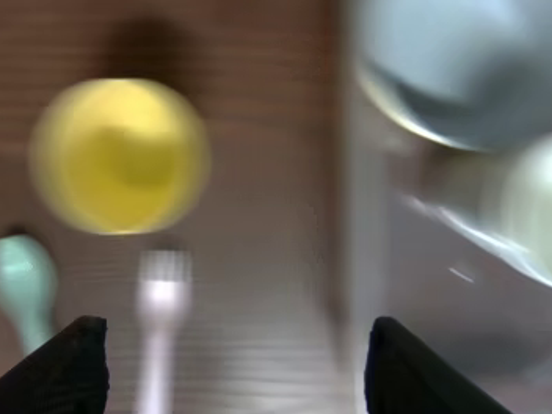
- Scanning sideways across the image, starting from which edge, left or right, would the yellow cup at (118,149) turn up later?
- Right.
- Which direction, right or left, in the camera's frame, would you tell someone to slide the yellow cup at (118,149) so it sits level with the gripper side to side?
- Right.
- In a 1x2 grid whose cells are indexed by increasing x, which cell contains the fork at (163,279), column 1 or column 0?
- Column 0.
